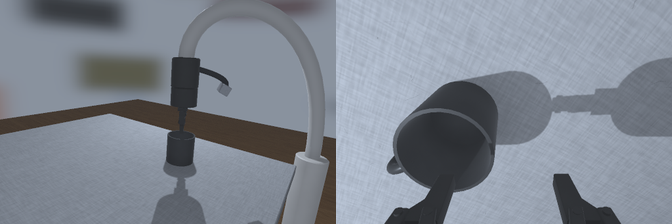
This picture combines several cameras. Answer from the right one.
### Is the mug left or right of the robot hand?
left

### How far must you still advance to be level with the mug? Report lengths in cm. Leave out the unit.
10.9

